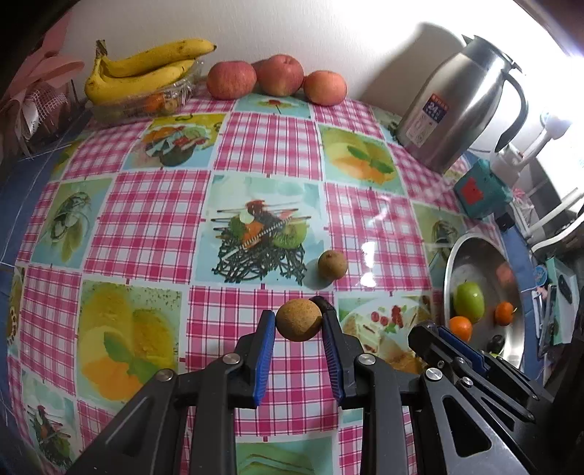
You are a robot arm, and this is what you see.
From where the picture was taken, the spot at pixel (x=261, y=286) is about 18 centimetres away.
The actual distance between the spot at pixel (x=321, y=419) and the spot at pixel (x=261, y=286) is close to 12 centimetres.
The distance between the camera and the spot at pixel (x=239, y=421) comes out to 13 centimetres.
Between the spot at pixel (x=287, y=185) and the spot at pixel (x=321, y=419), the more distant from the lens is the spot at pixel (x=287, y=185).
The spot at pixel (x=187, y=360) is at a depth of 14 centimetres.
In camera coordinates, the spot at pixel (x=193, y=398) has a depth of 6 centimetres.
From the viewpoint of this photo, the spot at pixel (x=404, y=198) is 26 centimetres away.
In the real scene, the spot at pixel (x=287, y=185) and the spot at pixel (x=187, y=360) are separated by 19 centimetres, point to point.
